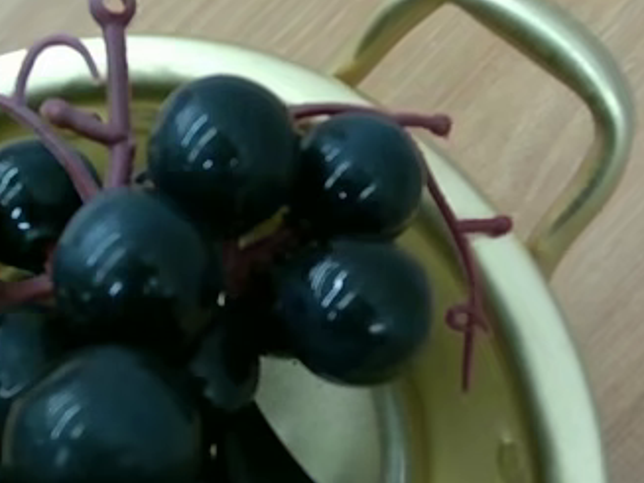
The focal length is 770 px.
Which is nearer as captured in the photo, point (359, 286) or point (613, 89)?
point (359, 286)

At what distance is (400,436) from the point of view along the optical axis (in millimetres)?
187

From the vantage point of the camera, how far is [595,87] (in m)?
0.127

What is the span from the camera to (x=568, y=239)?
0.461 feet

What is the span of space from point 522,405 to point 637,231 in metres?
0.104

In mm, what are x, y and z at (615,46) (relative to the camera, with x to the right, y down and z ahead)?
(84, -56, 230)

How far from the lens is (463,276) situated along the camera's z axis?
138 millimetres

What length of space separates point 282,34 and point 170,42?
84mm

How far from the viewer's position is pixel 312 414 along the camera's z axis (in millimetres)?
193

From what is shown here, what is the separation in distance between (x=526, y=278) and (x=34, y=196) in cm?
8.3

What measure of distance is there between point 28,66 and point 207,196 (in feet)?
0.210

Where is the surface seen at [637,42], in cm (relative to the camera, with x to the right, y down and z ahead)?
(9.0, -5.8, 23.0)

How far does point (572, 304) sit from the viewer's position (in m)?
0.213

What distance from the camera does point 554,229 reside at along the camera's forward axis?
140 millimetres

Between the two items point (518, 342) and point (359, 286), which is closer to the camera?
point (359, 286)

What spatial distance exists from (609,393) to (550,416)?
0.282 ft

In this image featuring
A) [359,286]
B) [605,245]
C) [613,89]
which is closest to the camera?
[359,286]

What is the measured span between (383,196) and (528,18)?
48 millimetres

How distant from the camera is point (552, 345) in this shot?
0.134 meters

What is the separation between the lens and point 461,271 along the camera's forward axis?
0.452 ft

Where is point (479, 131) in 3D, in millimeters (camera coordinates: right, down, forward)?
(44, -31, 222)

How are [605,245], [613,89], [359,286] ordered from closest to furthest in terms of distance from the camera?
[359,286] < [613,89] < [605,245]

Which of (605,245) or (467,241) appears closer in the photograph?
(467,241)
